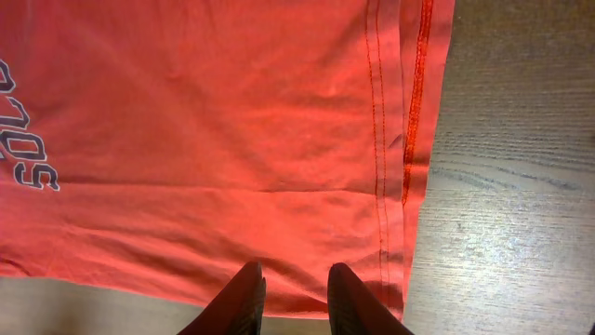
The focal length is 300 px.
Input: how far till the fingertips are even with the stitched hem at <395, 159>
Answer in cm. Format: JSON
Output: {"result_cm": 13.1}
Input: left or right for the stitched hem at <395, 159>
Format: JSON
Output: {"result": "right"}
